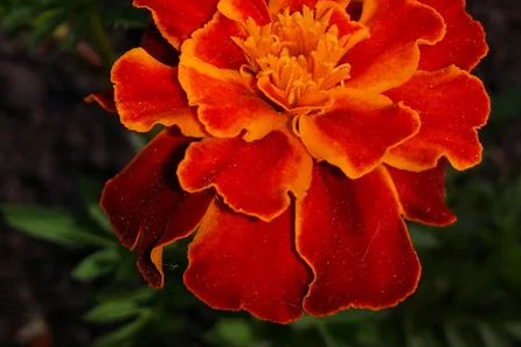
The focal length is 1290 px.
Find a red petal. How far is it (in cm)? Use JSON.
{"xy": [153, 203], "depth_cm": 16.3}
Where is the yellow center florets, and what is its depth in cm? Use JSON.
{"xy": [297, 56], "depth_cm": 16.3}
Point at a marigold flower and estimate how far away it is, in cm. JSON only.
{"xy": [294, 129], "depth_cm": 16.0}
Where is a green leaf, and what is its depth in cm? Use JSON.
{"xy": [49, 226], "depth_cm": 22.0}
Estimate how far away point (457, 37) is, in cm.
17.0
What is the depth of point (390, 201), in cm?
16.2
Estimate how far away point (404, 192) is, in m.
0.166
